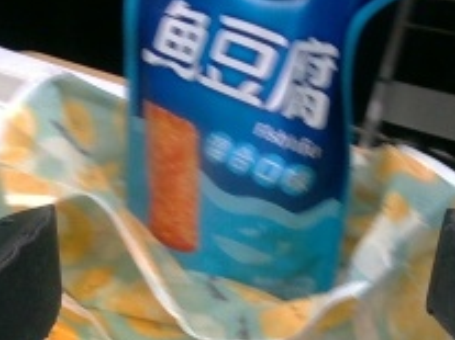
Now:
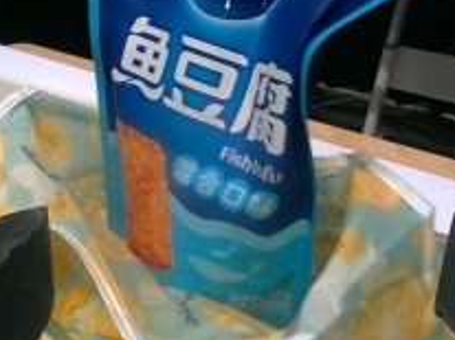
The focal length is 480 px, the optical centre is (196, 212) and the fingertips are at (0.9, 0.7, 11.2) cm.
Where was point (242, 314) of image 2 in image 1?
[269, 295]
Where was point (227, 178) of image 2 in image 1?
[261, 154]
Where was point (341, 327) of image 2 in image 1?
[386, 287]
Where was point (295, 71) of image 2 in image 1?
[339, 43]
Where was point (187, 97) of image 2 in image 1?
[224, 75]
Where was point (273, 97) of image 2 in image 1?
[314, 70]
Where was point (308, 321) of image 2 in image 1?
[360, 271]
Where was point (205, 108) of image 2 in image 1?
[242, 86]
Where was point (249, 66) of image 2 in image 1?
[287, 45]
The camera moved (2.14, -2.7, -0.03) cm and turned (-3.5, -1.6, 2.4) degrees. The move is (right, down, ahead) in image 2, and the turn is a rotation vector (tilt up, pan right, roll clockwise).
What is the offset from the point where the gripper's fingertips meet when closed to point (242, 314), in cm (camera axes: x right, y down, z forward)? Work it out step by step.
Match in image 1: (269, 295)
Lens distortion: small
With the camera's turn undone = (269, 295) rotated by (3.5, 1.6, -2.4) degrees = (285, 262)
Disparity in y = 262 - 314 = -52 px
Pixels from centre = 262 - 212 = 50 px
Depth = (focal length * move down - pixels from centre * move ahead) / disparity = (480 * (-2.7) - 50 * (-0.03)) / (-52) = (-1296 - (-1.5)) / (-52) = -1294.5 / (-52) = 24.9 cm
Right of the camera = (x - centre x) * depth / focal length = (242 - 196) * 24.9 / 480 = 2.4 cm
Down from the camera = (y - centre y) * depth / focal length = (314 - 212) * 24.9 / 480 = 5.3 cm
From the fingertips = (right, down, depth) - fingertips = (2.4, 5.3, 24.9) - (0.9, 0.7, 11.2) = (1.5, 4.6, 13.7) cm
Between the fingers? no
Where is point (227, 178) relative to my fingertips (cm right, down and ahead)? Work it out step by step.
Match in image 1: (261, 154)
Lens distortion: small
With the camera's turn undone = (261, 154) rotated by (3.5, 1.6, -2.4) degrees = (272, 121)
Disparity in y = 121 - 178 = -57 px
Pixels from centre = 121 - 212 = -91 px
Depth = (focal length * move down - pixels from centre * move ahead) / disparity = (480 * (-2.7) - (-91) * (-0.03)) / (-57) = (-1296 - 2.73) / (-57) = -1298.73 / (-57) = 22.8 cm
Right of the camera = (x - centre x) * depth / focal length = (227 - 196) * 22.8 / 480 = 1.5 cm
Down from the camera = (y - centre y) * depth / focal length = (178 - 212) * 22.8 / 480 = -1.6 cm
From the fingertips = (right, down, depth) - fingertips = (1.5, -1.6, 22.8) - (0.9, 0.7, 11.2) = (0.6, -2.3, 11.6) cm
Between the fingers? no
